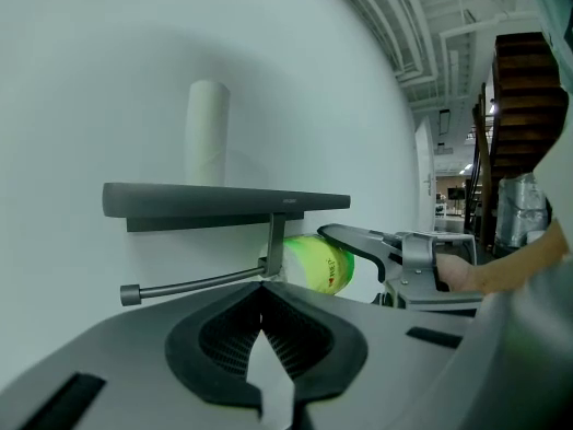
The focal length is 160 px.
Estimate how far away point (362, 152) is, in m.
0.478
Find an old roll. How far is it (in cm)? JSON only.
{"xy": [209, 130], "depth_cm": 13.2}
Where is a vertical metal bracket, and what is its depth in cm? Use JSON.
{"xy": [273, 240], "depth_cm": 16.2}
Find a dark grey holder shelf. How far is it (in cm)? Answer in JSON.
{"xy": [224, 202], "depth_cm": 11.5}
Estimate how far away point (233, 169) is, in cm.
22.0
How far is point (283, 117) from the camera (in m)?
0.273
